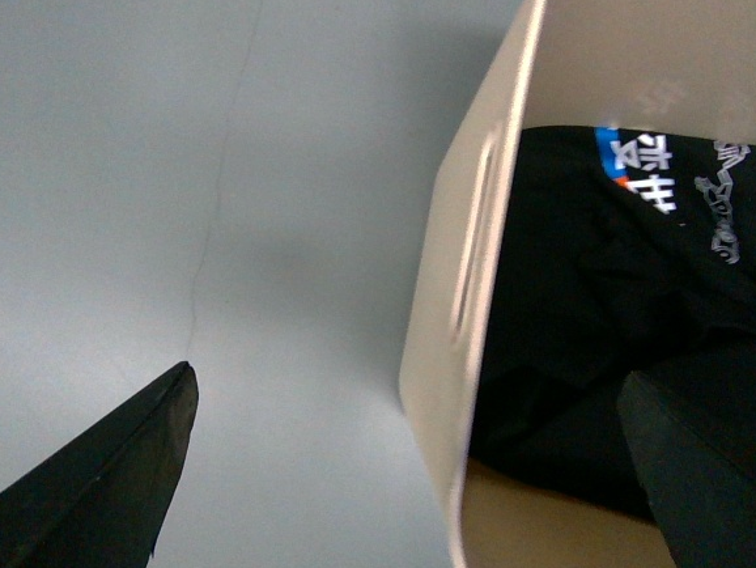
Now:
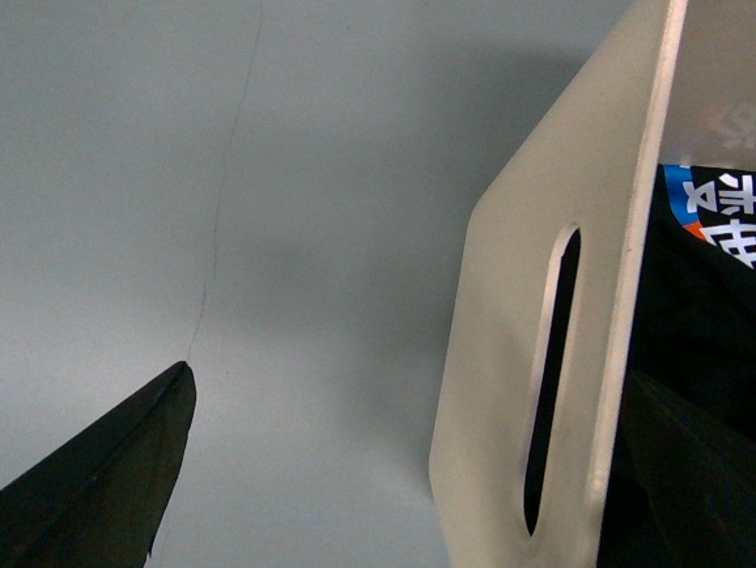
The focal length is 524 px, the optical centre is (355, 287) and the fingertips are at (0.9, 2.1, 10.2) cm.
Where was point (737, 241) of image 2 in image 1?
[656, 193]
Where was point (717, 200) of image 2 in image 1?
[638, 157]
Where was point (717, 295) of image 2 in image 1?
[637, 234]
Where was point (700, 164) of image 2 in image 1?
[625, 126]
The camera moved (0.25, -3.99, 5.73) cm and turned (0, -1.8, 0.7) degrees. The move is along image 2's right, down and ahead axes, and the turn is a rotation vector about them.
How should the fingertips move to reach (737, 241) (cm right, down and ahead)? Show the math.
Match in image 1: (656, 193)
Lens distortion: small
With the camera's turn undone = (656, 193) rotated by (0, 1.8, -0.7) degrees = (677, 187)
Shift in x = 677 − 737 = -60 px
Pixels from centre = 677 − 355 = 322 px
Depth = (focal length × move right − pixels from centre × move ahead) ÷ shift = (524 × 0.25 − 322 × 5.73) ÷ (-60) = (131 − 1845.06) ÷ (-60) = -1714.06 ÷ (-60) = 28.6 cm
Right of the camera ≈ 21.1 cm
Down from the camera ≈ -2.6 cm
From the fingertips = (right, down, depth) − fingertips = (21.1, -2.6, 28.6) − (0.9, 2.1, 10.2) = (20.2, -4.7, 18.4) cm
Between the fingers? no
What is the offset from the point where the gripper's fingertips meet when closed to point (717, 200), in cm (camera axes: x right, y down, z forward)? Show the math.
Match in image 1: (638, 157)
Lens distortion: small
With the camera's turn undone = (638, 157) rotated by (0, 1.8, -0.7) degrees = (658, 151)
Shift in x = 658 − 717 = -59 px
Pixels from centre = 658 − 355 = 303 px
Depth = (focal length × move right − pixels from centre × move ahead) ÷ shift = (524 × 0.25 − 303 × 5.73) ÷ (-59) = (131 − 1736.19) ÷ (-59) = -1605.19 ÷ (-59) = 27.2 cm
Right of the camera ≈ 19.0 cm
Down from the camera ≈ -4.6 cm
From the fingertips = (right, down, depth) − fingertips = (19.0, -4.6, 27.2) − (0.9, 2.1, 10.2) = (18.1, -6.7, 17.0) cm
Between the fingers? no
